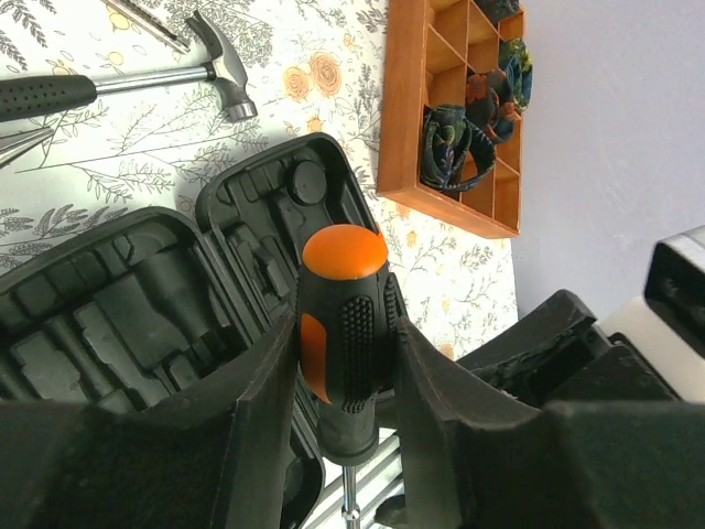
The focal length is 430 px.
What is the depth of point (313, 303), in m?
0.114
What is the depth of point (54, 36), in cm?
23.6
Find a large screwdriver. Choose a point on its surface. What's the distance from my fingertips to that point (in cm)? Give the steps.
Where the fingertips would meet: at (344, 323), depth ~ 14.9 cm
Large screwdriver: at (346, 308), depth ~ 11.1 cm
Forward = object depth - fingertip depth = 11.1 - 14.9 = -3.8 cm
Right of the fingertips ~ 0.2 cm
Down from the fingertips ~ -0.9 cm
Straight-line distance = sqrt(forward**2 + right**2 + down**2) = sqrt((-3.8)**2 + 0.2**2 + (-0.9)**2) = 3.9 cm
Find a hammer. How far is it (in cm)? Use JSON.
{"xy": [47, 94], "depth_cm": 22.0}
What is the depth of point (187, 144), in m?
0.293
